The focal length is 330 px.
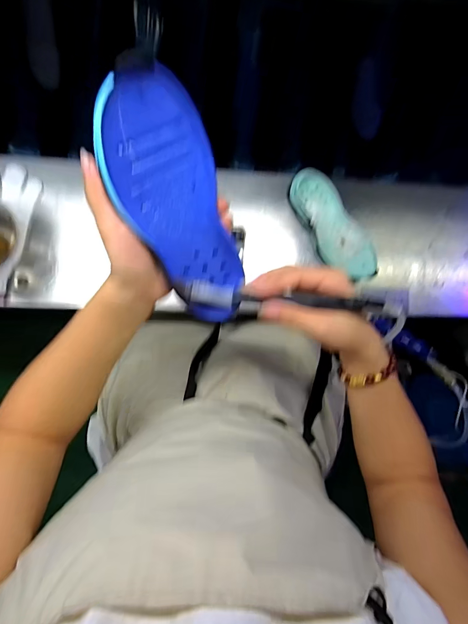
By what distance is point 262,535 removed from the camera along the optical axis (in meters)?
0.195

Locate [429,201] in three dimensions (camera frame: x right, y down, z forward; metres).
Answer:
(0.359, -0.206, 0.569)

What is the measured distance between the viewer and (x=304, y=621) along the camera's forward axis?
0.515ft

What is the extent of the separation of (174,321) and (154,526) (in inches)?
16.60

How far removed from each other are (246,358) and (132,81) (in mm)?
344

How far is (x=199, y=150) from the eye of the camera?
254mm

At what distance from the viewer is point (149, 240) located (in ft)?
0.890

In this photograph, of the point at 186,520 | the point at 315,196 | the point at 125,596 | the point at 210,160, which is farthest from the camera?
the point at 315,196

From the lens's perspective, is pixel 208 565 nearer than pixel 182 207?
Yes

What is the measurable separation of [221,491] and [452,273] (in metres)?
0.564

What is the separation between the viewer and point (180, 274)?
0.974ft

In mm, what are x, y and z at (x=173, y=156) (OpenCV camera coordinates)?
(-46, -121, 252)

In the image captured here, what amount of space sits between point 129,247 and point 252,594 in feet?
0.757

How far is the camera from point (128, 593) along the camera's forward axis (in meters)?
0.160

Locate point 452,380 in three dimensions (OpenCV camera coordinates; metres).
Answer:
(0.268, 0.081, 0.386)

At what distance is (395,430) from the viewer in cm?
32.2

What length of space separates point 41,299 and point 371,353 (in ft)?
1.764

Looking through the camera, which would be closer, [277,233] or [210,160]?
[210,160]

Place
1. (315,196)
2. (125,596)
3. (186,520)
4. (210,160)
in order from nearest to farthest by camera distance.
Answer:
(125,596) < (186,520) < (210,160) < (315,196)

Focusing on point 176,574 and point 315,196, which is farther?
point 315,196

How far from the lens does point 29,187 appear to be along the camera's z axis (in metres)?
0.545

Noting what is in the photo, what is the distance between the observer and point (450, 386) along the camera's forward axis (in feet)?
1.275

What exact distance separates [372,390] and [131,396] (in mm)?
329
